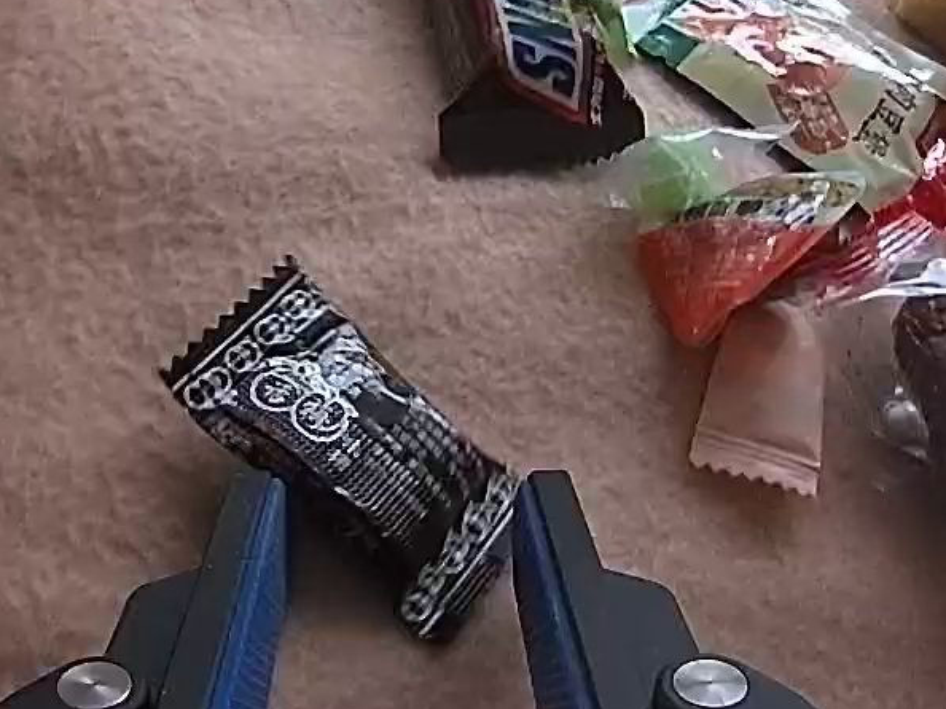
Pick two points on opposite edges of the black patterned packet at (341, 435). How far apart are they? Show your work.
Real size ~ 4.9 cm
Endpoints: (218, 316), (493, 582)
Size in pixels = sqrt((493 - 218)**2 + (582 - 316)**2) = 383 px
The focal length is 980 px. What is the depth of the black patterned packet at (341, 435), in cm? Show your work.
Distance from the camera = focal length * real size / size in pixels = 980 * 4.9 / 383 = 12.5 cm
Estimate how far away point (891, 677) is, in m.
0.131
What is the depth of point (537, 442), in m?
0.142
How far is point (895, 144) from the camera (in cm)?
19.6
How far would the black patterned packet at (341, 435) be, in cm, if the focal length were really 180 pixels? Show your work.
Distance from the camera = focal length * real size / size in pixels = 180 * 4.9 / 383 = 2.3 cm
